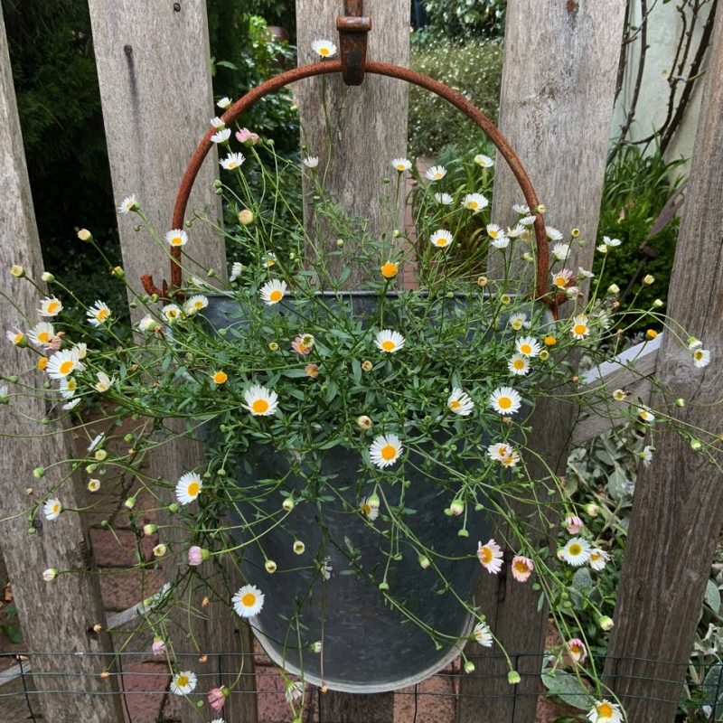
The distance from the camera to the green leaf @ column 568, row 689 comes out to one hundred six centimetres.
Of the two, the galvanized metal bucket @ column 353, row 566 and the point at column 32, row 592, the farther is the point at column 32, row 592.
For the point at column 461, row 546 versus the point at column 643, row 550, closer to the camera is the point at column 461, row 546.
